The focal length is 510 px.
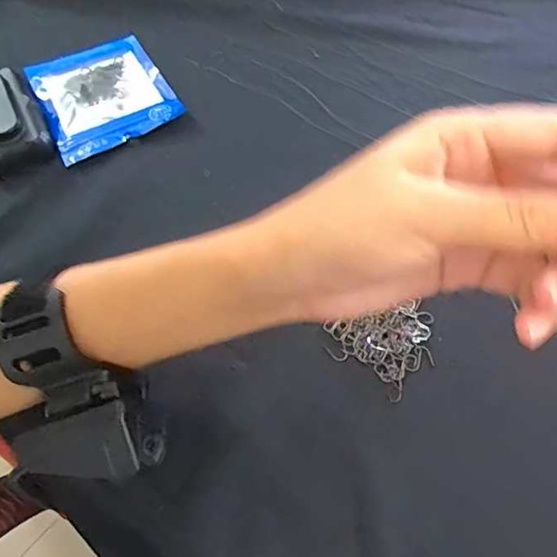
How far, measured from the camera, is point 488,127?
0.520 feet

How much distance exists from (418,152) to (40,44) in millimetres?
610

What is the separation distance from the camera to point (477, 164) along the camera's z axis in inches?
6.39

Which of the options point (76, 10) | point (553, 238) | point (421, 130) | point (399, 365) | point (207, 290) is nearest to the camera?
point (553, 238)

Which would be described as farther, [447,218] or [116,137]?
[116,137]

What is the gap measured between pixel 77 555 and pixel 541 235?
115.5cm

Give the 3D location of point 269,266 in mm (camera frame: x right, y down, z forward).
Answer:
(-3, -4, 174)

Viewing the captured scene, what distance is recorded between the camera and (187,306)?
0.208 metres

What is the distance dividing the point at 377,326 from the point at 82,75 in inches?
13.68

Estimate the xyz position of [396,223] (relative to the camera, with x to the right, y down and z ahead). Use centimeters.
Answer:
(3.5, -1.6, 15.2)

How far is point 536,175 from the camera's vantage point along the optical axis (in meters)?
0.156

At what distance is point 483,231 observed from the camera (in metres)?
0.147

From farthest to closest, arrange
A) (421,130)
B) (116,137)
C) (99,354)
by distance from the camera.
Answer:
(116,137) → (99,354) → (421,130)

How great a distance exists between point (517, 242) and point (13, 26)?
0.622 m

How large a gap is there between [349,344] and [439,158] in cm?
14.5

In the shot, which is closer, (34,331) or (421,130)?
(421,130)

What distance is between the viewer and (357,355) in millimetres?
282

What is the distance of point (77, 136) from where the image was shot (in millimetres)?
400

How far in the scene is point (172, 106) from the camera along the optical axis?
399 mm

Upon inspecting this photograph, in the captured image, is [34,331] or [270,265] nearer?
[270,265]

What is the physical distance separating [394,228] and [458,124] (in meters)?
0.042

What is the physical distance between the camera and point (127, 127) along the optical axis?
393 mm

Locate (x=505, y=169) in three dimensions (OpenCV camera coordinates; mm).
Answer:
(72, -35, 159)
